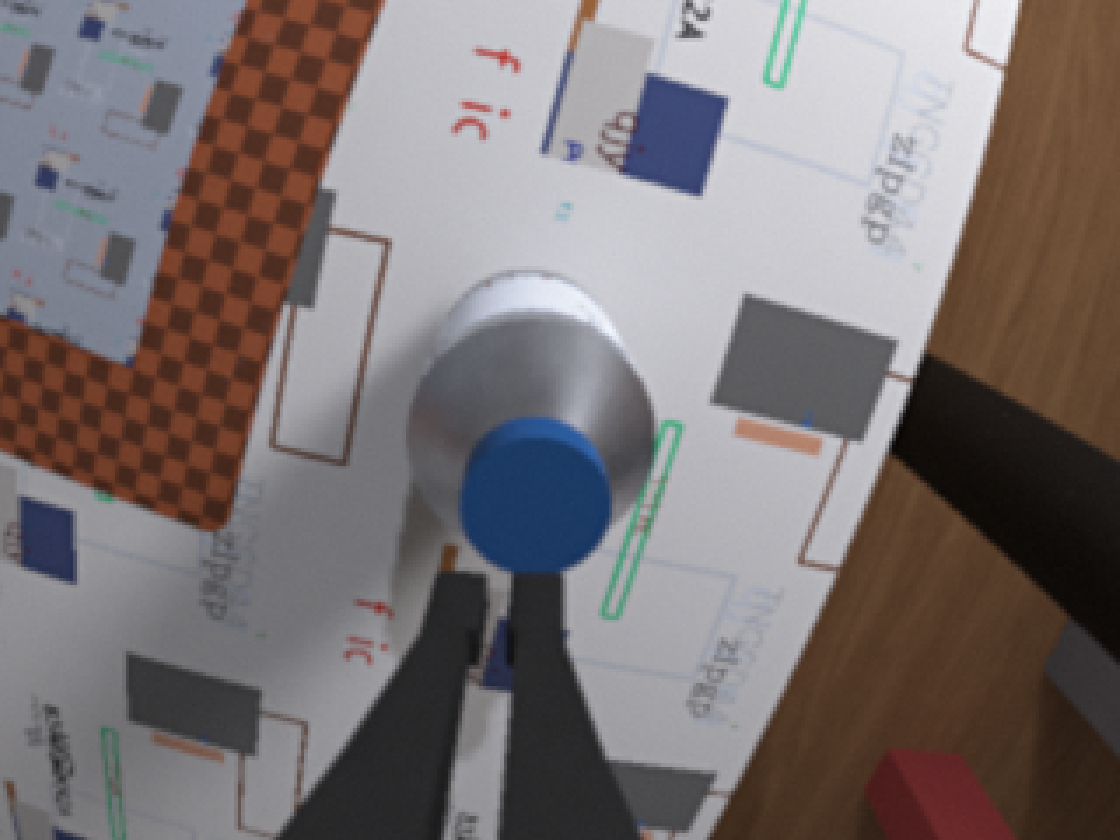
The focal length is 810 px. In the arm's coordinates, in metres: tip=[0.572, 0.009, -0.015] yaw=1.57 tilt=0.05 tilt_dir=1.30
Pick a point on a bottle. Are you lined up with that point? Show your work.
Bottle: pixel (530, 390)
Spot straight below the gripper: (501, 550)
Gap right in the image ≈ 0.007 m
Gap up in the image ≈ 0.027 m
Image right, in the arm's axes = (cos(yaw), sin(yaw)) = (cos(1.57), sin(1.57)) = (0.001, 1.000)
Image up, in the arm's axes = (-sin(yaw), cos(yaw)) = (-1.000, 0.001)
Move = gap right × image right + gap up × image up = 0.007 × (0.001, 1.000) + 0.027 × (-1.000, 0.001) = (-0.027, 0.007) m
New position = tip + move = (0.572, 0.009) + (-0.027, 0.007) = (0.545, 0.016) m
Distance to move = √((-0.027)² + 0.007²) = 0.028 m
Lined up (within 0.02 m)? 0.028 ≥ 0.02, so no
